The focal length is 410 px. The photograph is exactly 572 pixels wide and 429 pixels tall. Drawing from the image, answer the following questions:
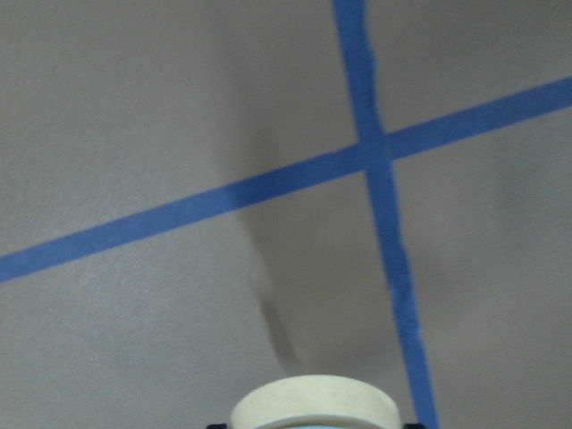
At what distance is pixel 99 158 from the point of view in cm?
15.0

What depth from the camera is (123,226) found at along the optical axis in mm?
162

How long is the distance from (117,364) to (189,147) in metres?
0.111

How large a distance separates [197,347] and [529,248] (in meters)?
0.152

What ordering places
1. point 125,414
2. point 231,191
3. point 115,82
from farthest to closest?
point 125,414, point 231,191, point 115,82

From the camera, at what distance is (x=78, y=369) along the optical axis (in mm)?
193

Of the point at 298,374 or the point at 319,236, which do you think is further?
the point at 298,374

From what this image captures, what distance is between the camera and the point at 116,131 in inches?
5.74

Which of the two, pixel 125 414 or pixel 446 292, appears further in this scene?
pixel 125 414

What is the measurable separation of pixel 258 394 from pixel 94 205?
93 millimetres

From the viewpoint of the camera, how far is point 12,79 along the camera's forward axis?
0.136 meters

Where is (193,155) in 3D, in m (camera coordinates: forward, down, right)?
(0.151, -0.022, -0.034)

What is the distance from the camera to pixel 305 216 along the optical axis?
164 millimetres

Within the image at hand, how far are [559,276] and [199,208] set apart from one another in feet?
0.520

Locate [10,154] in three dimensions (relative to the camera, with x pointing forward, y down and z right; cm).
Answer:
(14.8, -2.2, -9.9)

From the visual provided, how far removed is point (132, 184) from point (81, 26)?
5.4cm

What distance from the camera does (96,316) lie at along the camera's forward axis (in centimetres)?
18.0

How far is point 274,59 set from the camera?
0.449 feet

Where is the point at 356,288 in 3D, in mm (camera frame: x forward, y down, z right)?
(179, 31, 30)

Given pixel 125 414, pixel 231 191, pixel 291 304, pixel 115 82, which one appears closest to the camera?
pixel 115 82

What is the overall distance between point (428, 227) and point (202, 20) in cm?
11.4

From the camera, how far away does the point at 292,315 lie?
7.25 inches

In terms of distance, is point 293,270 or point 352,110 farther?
point 293,270
